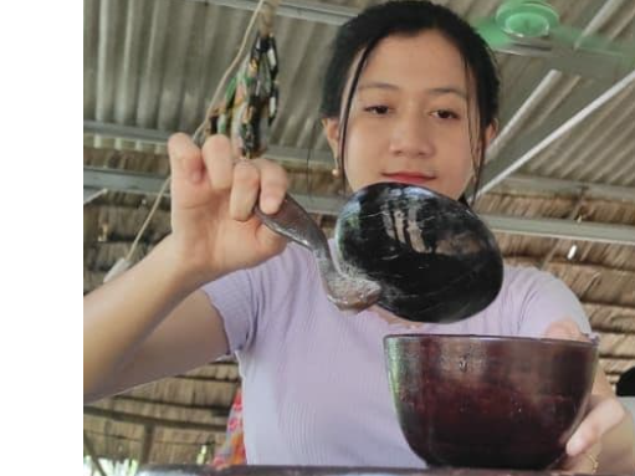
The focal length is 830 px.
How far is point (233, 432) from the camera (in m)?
1.86
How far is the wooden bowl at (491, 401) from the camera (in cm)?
58.3
